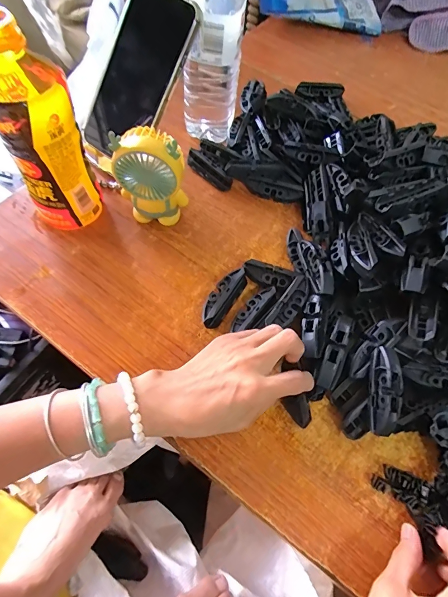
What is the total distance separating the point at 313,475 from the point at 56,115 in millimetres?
366

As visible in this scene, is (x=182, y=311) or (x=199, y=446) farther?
(x=182, y=311)

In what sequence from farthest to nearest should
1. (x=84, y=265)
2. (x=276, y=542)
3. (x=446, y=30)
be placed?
(x=446, y=30) > (x=276, y=542) > (x=84, y=265)

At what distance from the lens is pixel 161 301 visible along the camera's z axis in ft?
1.209

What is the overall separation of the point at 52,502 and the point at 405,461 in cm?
41.9

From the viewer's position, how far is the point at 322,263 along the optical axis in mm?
354

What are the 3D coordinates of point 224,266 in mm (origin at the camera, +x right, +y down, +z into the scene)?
(0, -34, 392)

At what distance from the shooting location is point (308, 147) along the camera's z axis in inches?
17.04

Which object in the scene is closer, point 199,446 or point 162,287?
point 199,446

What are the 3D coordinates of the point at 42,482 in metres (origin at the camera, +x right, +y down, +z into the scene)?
(-0.235, 0.239, 0.466)

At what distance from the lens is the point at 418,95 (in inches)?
22.62

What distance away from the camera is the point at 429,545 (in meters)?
0.277

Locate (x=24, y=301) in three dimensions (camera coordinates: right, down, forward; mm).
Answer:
(-200, 3, 361)

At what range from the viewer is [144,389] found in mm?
283

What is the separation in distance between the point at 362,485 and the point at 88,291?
12.17 inches

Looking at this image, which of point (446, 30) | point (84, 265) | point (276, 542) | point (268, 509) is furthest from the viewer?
point (446, 30)

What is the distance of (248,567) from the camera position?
0.527 metres

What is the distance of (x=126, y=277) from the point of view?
380 millimetres

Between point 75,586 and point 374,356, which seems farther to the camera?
point 75,586

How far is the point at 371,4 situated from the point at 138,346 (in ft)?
2.390

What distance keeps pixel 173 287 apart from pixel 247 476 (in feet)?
0.630

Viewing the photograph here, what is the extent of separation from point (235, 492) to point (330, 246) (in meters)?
0.253

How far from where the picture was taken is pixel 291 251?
391 mm
